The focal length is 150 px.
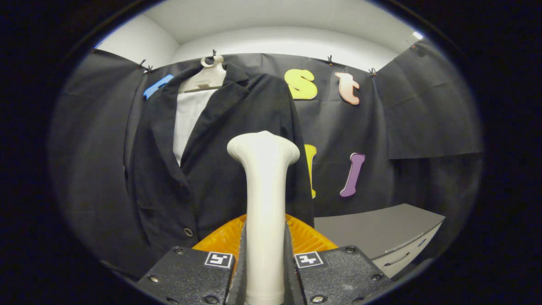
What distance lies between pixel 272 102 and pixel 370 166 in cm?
81.0

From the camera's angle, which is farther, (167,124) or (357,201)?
(357,201)

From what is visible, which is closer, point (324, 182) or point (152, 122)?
point (152, 122)

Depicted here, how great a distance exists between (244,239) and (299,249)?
1.67 inches

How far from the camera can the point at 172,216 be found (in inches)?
8.60

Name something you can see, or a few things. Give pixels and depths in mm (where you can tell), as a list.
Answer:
- white garment steamer (263,209): 112 mm
- white shirt (188,120): 274 mm
- pale hanger (206,76)

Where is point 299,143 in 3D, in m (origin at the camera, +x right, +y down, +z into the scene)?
(0.059, -0.022, 0.299)

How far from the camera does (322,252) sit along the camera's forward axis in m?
0.062

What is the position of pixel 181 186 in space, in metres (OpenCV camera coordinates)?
(-0.167, 0.072, 0.230)

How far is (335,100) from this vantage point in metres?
0.764

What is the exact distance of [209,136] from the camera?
0.837 ft

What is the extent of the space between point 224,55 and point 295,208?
3.626 feet

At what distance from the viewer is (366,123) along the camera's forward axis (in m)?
0.762

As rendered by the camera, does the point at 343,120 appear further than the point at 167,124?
Yes

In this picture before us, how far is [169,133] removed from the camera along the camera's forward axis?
246mm

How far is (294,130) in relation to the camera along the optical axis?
308 millimetres

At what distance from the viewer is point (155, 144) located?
0.783 feet

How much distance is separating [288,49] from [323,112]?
644 mm
